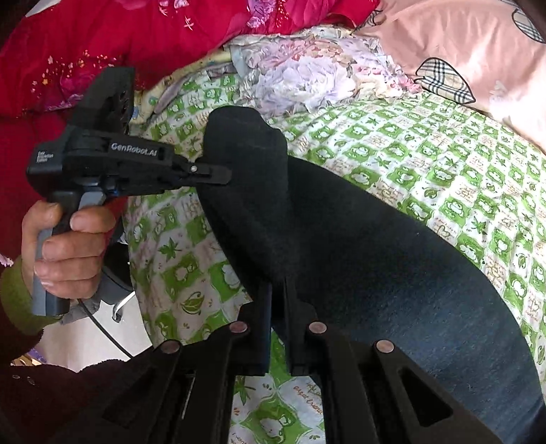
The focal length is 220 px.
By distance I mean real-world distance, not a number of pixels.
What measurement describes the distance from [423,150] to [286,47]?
0.356 metres

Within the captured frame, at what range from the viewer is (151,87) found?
338mm

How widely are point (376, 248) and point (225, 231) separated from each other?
123 mm

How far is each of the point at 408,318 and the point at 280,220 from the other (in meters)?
0.130

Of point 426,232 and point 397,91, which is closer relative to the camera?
point 426,232

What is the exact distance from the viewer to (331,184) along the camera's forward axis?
21.0cm

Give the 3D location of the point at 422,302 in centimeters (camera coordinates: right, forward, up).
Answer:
(10.7, 12.1, -5.6)

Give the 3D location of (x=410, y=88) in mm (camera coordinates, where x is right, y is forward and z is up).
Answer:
(337, 389, 336)

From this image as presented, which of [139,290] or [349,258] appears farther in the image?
[139,290]

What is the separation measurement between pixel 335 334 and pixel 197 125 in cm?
44.0

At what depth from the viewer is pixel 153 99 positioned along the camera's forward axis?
37.6 cm

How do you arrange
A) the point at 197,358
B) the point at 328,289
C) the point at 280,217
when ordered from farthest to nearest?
1. the point at 280,217
2. the point at 328,289
3. the point at 197,358

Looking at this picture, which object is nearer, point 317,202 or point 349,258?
point 349,258

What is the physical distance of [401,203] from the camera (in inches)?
8.49

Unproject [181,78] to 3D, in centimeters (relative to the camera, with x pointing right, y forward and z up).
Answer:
(-20.2, 37.9, 32.1)

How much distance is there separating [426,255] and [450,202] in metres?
0.118

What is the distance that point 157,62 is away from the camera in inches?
9.93

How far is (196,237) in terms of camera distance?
0.213 metres

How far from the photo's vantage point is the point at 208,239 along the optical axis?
0.682 ft

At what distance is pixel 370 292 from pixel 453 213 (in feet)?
0.534

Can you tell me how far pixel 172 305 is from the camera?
0.173 m

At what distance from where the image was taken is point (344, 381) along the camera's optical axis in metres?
0.049

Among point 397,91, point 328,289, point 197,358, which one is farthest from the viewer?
point 397,91
